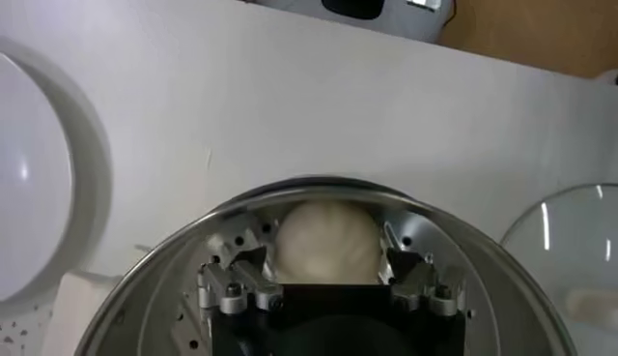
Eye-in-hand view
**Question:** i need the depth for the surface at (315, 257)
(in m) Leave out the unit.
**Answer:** 0.222

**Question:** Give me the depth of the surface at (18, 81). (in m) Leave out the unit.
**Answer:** 0.345

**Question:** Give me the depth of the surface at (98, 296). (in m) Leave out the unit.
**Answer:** 0.183

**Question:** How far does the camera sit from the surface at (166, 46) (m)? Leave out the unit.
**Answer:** 0.366

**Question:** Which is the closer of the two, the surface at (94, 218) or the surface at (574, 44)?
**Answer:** surface at (94, 218)

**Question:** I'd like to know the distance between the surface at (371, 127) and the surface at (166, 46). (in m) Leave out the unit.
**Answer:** 0.258

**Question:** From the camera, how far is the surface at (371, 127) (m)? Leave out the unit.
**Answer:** 0.381

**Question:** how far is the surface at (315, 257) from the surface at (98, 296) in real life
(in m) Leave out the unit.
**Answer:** 0.133

